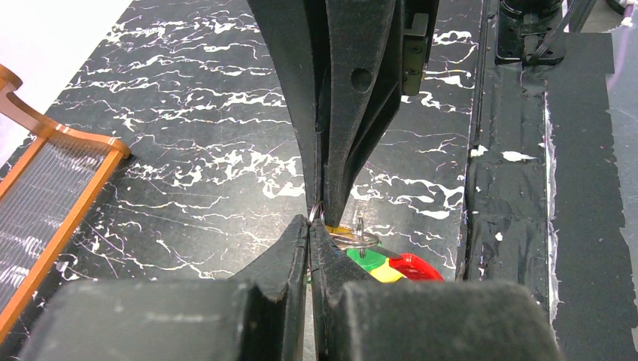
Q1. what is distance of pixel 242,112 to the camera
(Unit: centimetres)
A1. 45.4 cm from the camera.

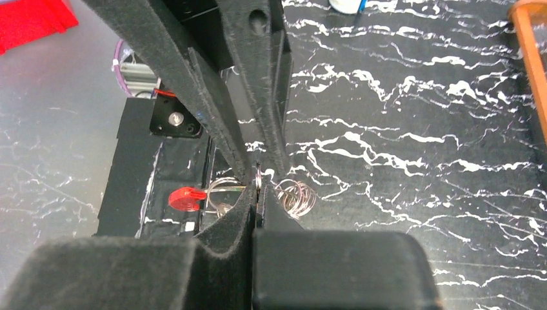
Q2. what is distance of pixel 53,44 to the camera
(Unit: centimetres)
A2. 42.4 cm from the camera.

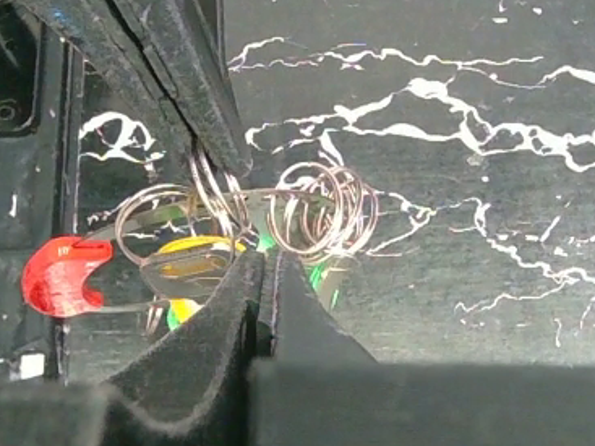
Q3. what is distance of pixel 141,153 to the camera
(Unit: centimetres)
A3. 35.7 cm from the camera.

